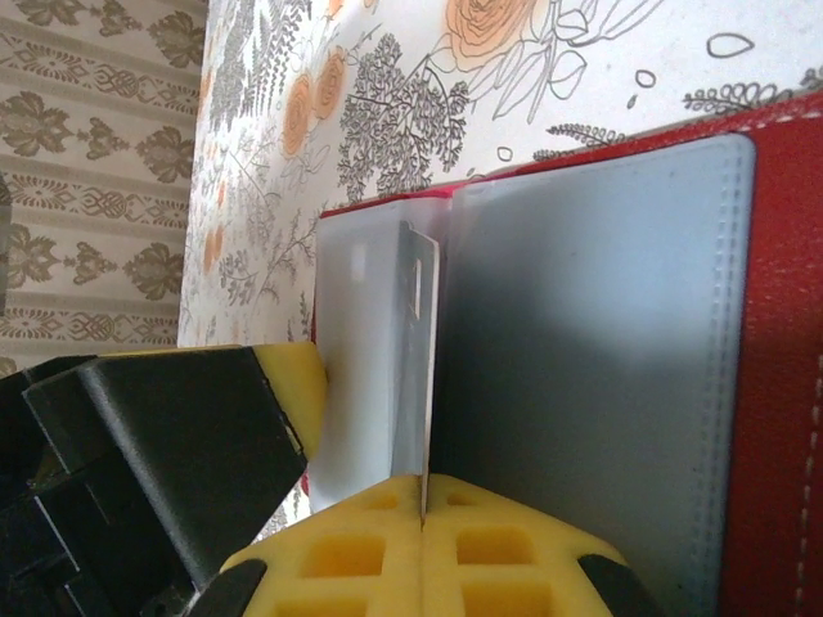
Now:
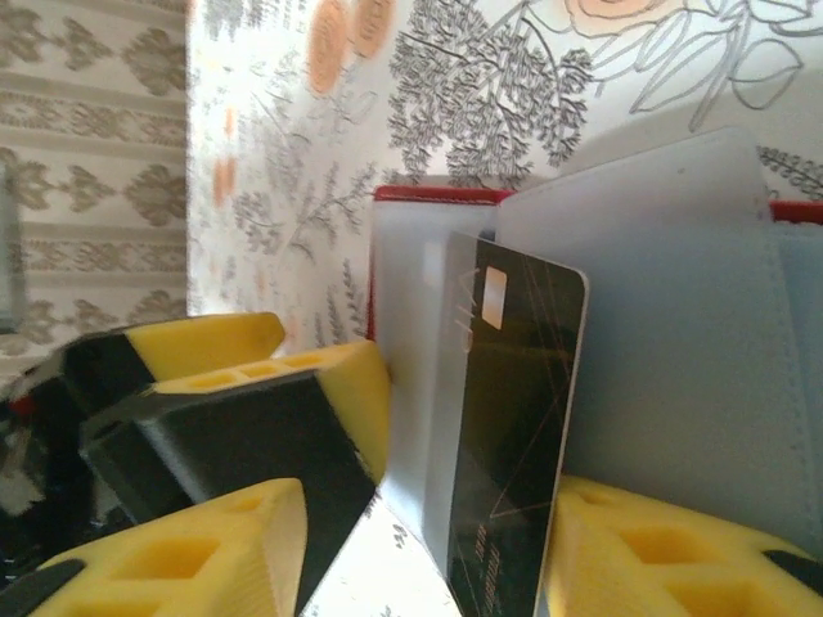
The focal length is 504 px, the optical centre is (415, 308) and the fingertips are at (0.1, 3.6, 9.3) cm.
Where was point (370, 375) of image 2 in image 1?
[303, 362]
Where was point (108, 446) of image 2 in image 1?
[49, 391]
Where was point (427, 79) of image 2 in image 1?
[365, 126]
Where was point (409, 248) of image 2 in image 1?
[342, 252]
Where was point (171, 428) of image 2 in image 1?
[108, 375]
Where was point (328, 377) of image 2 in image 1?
[264, 349]
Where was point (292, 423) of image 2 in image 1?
[226, 387]
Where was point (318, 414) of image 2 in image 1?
[252, 383]
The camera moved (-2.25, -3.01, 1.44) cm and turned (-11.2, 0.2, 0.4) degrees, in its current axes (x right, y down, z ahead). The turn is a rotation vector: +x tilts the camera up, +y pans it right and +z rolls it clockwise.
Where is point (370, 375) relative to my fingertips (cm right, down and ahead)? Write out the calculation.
Match in image 1: (303, 362)
Lens distortion: small
Corrected for the turn = (303, 362) rotated by (11.2, -0.2, -0.4) degrees = (301, 264)
Disparity in y = 264 - 375 = -111 px
Pixels from centre = 264 - 308 = -44 px
Depth = (focal length × move down - pixels from centre × move ahead) / disparity = (504 × (-3.01) - (-44) × 1.44) / (-111) = (-1517.04 - (-63.36)) / (-111) = -1453.68 / (-111) = 13.1 cm
Right of the camera = (x - centre x) × depth / focal length = (370 - 415) × 13.1 / 504 = -1.2 cm
Down from the camera = (y - centre y) × depth / focal length = (375 - 308) × 13.1 / 504 = 1.7 cm
Offset = (right, down, depth) - fingertips = (-1.2, 1.7, 13.1) - (0.1, 3.6, 9.3) = (-1.3, -1.9, 3.8) cm
Between the fingers? no
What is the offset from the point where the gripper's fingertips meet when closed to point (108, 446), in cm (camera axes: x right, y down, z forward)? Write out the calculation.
Match in image 1: (49, 391)
Lens distortion: small
Corrected for the turn = (49, 391) rotated by (11.2, -0.2, -0.4) degrees = (51, 294)
Disparity in y = 294 - 446 = -152 px
Pixels from centre = 294 - 308 = -14 px
Depth = (focal length × move down - pixels from centre × move ahead) / disparity = (504 × (-3.01) - (-14) × 1.44) / (-152) = (-1517.04 - (-20.16)) / (-152) = -1496.88 / (-152) = 9.8 cm
Right of the camera = (x - centre x) × depth / focal length = (108 - 415) × 9.8 / 504 = -6.0 cm
Down from the camera = (y - centre y) × depth / focal length = (446 - 308) × 9.8 / 504 = 2.7 cm
Offset = (right, down, depth) - fingertips = (-6.0, 2.7, 9.8) - (0.1, 3.6, 9.3) = (-6.1, -0.9, 0.5) cm
Between the fingers? no
